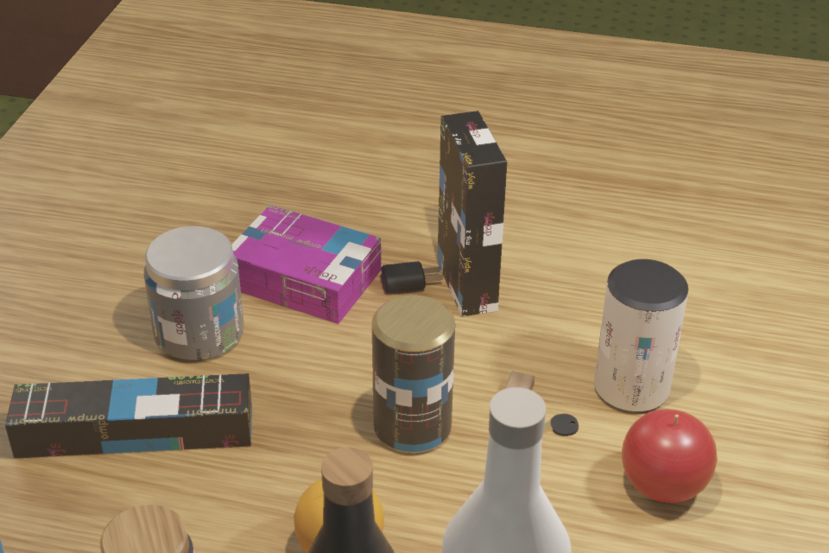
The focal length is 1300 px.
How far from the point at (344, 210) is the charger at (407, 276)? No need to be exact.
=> 15 cm.
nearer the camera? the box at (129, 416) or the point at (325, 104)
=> The box at (129, 416).
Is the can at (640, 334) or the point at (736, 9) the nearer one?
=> The can at (640, 334).
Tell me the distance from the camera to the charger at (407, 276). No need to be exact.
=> 123 cm.
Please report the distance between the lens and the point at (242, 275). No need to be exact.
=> 122 cm.
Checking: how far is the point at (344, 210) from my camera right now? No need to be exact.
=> 134 cm.
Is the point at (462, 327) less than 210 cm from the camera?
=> Yes.
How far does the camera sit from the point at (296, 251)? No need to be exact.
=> 122 cm.
